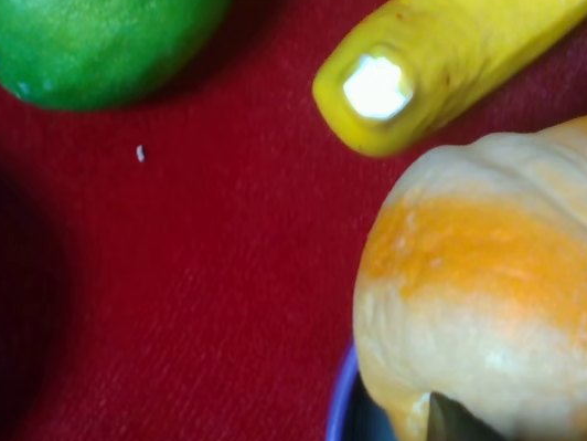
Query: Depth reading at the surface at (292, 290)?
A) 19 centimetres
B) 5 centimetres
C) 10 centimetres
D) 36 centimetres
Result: A)
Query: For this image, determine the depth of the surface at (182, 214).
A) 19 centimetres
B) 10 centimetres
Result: A)
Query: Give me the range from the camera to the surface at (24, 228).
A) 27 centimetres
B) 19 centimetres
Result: B)
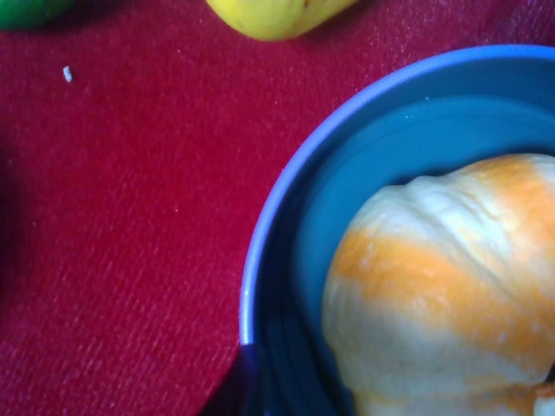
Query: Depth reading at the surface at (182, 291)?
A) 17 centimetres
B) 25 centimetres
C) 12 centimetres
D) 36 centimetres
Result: A)
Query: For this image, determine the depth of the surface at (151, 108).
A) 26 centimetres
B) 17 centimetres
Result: B)
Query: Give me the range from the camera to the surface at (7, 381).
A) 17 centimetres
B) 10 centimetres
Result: A)
